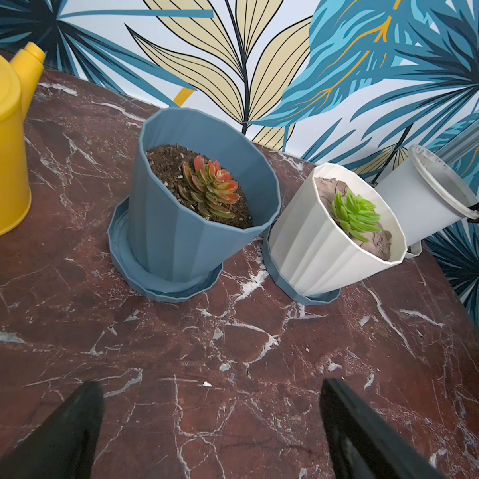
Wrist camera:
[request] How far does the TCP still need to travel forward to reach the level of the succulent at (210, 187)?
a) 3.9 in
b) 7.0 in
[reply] b)
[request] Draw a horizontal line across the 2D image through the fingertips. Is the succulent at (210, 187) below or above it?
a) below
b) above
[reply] b)
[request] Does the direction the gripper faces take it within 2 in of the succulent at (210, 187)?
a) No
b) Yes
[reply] b)
